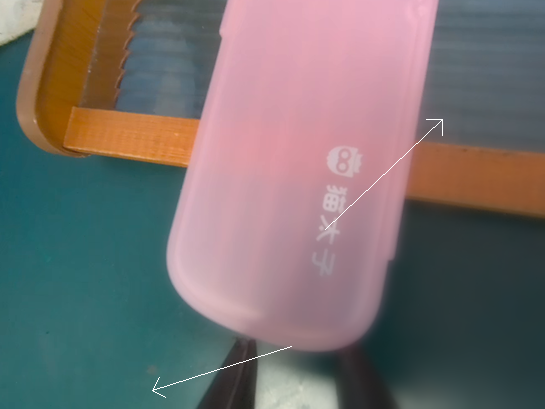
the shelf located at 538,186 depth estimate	93 mm
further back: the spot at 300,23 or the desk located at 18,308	the desk located at 18,308
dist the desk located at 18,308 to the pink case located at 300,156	181 mm
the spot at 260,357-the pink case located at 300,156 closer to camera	the pink case located at 300,156
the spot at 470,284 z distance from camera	112 mm
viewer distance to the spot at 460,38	116 mm
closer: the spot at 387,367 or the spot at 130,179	the spot at 387,367
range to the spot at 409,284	118 mm
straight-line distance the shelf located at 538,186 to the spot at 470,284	42 mm
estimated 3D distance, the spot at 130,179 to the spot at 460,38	173 mm
